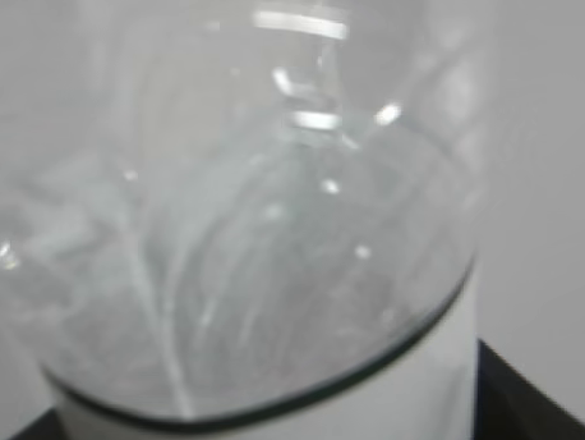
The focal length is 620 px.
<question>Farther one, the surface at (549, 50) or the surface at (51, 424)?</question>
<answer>surface at (549, 50)</answer>
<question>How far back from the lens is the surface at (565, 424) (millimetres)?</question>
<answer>82</answer>
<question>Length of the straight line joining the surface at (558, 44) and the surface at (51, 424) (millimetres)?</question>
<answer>312</answer>
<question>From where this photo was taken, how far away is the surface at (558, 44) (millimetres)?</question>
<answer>320</answer>
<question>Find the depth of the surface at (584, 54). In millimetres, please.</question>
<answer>318</answer>
